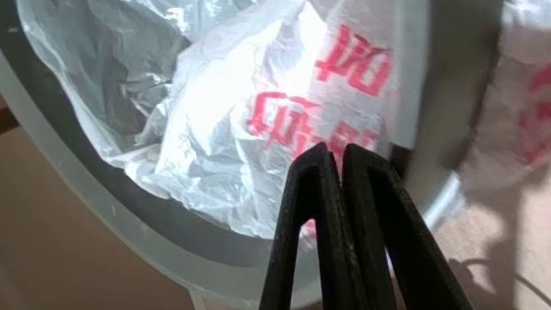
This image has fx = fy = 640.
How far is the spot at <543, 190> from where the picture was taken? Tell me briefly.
About 17.7 inches from the camera.
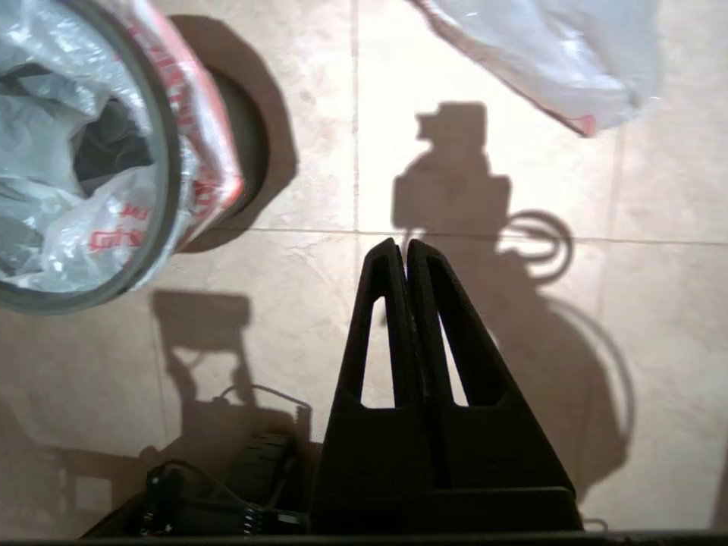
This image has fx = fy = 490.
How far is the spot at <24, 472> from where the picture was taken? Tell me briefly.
About 33.1 inches from the camera.
